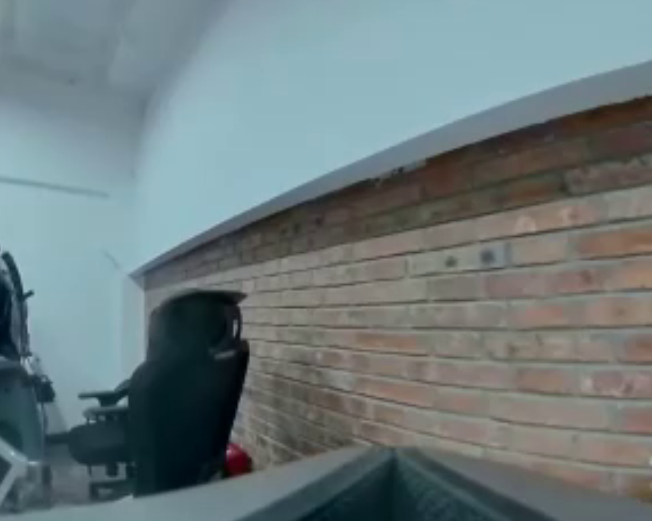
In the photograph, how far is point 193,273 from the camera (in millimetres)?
1935

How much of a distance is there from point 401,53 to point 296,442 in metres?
1.151

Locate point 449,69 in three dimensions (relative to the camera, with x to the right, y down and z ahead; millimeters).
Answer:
(224, -367, 582)

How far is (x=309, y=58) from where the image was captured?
965 millimetres

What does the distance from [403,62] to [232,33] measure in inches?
51.89

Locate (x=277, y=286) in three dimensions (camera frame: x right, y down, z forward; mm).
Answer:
(-169, 91, 1214)

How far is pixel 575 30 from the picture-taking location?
15.66 inches

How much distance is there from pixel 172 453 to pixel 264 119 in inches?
40.37

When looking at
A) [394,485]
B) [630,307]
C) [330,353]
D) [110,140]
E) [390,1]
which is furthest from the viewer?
[110,140]

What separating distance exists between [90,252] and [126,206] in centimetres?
55.8

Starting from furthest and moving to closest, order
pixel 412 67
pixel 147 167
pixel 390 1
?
pixel 147 167, pixel 390 1, pixel 412 67

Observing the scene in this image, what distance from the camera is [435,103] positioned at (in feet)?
1.970

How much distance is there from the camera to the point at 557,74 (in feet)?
1.389

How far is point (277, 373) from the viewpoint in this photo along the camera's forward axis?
1.169 meters

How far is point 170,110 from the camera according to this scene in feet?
7.682

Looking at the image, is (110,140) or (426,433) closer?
(426,433)

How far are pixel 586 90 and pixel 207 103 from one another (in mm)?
1694

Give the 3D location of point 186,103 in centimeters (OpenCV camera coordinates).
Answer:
(-87.4, -95.5, 200.9)

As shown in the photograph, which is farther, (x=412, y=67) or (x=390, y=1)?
(x=390, y=1)

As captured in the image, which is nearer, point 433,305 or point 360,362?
point 433,305

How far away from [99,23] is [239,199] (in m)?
2.616

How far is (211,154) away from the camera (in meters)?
1.510

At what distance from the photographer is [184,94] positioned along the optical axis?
6.864 ft
